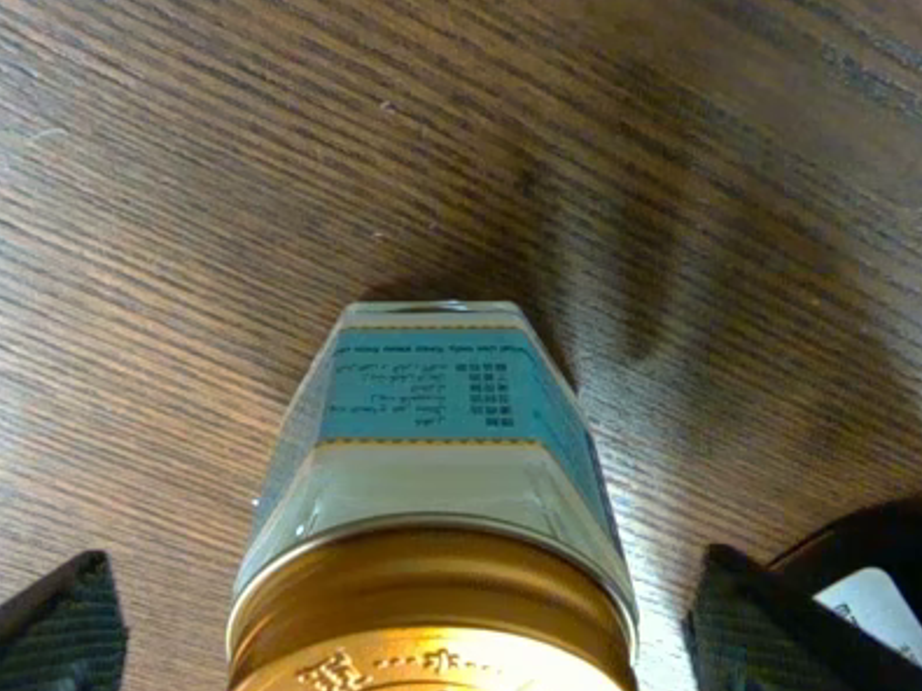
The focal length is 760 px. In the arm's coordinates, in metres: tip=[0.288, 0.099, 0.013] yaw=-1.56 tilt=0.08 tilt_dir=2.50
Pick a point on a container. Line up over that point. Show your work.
Container: at (435, 615)
Going straight down, the gripper lands at: (417, 459)
Error right in the image ≈ 0.004 m
Error up in the image ≈ 0.018 m, after correcting for the viewing angle (in raw pixels, the point is below the landing spot)
Image right, in the arm's axes = (cos(yaw), sin(yaw)) = (cos(-1.56), sin(-1.56)) = (0.011, -1.000)
Image up, in the arm's axes = (-sin(yaw), cos(yaw)) = (1.000, 0.011)
Move = error right * image right + error up * image up = 0.004 * (0.011, -1.000) + 0.018 * (1.000, 0.011) = (0.018, -0.004) m
Goal = tip + move = (0.288, 0.099) + (0.018, -0.004) = (0.306, 0.095) m
Distance to move = sqrt(0.018^2 + (-0.004)^2) = 0.018 m
Already lined up (within 0.02 m)? 0.018 < 0.02, so yes
